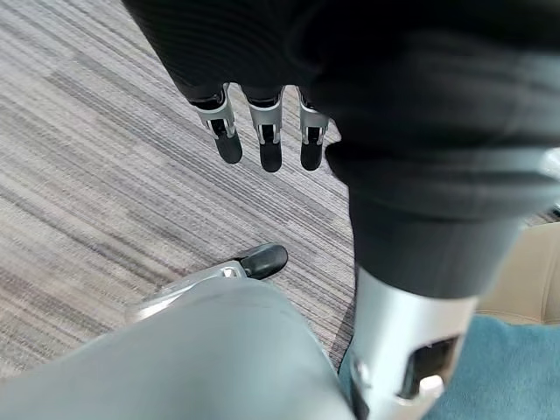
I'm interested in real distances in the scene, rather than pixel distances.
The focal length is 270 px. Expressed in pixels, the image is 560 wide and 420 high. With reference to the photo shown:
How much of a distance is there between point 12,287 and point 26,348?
0.110 meters

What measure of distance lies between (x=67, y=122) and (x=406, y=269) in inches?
27.47

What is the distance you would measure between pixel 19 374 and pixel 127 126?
0.487m

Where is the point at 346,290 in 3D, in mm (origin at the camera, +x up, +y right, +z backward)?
(-148, 138, -620)

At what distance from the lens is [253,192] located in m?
0.606

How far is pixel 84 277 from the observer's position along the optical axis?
50.7cm

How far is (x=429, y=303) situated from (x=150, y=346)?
0.425ft

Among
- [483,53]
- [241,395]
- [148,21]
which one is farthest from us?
[241,395]

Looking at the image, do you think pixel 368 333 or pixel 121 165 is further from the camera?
pixel 121 165

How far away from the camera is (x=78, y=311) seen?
1.634 ft

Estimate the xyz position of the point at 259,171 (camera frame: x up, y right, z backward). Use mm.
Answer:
(124, -61, -620)

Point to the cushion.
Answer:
[507, 367]

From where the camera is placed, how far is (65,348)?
48.3 cm

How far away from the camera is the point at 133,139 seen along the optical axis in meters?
0.564

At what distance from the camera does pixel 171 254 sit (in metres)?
0.544

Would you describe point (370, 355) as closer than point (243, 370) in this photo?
Yes

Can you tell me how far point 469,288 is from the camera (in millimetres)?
60

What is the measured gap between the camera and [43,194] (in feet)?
1.688
